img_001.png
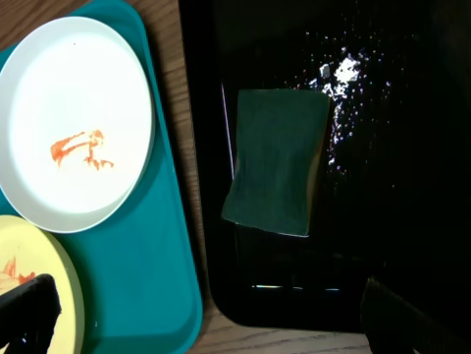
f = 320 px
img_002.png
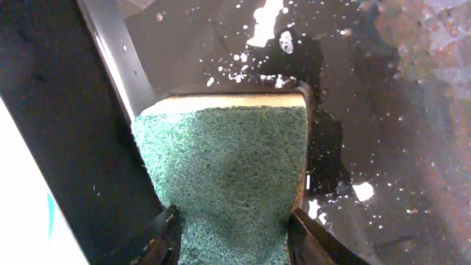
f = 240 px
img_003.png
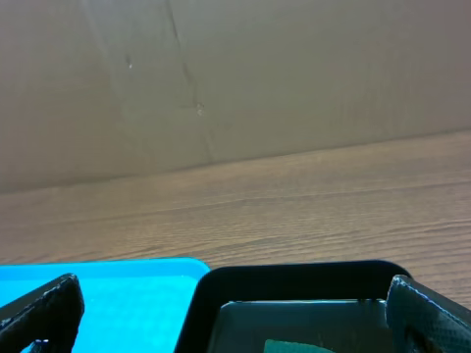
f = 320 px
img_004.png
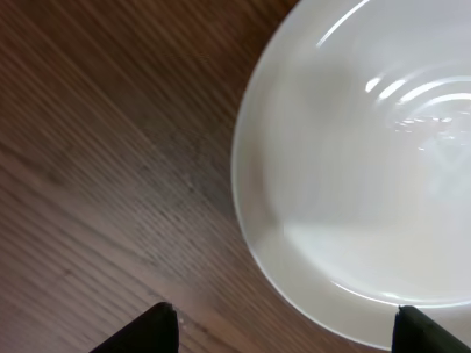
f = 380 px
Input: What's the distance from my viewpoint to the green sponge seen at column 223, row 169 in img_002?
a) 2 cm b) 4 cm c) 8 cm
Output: c)
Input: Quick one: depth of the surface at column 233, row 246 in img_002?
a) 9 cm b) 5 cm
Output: a)
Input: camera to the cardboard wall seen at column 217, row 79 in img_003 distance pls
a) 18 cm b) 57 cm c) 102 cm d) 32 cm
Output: b)
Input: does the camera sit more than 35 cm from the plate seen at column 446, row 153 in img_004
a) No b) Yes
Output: a)
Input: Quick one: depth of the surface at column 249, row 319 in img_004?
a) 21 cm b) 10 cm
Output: a)
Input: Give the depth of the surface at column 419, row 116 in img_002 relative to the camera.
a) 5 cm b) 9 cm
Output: b)
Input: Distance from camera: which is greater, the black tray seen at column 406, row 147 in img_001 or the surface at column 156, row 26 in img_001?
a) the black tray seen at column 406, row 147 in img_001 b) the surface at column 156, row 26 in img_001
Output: b)
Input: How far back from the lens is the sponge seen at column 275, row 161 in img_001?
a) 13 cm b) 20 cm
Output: b)
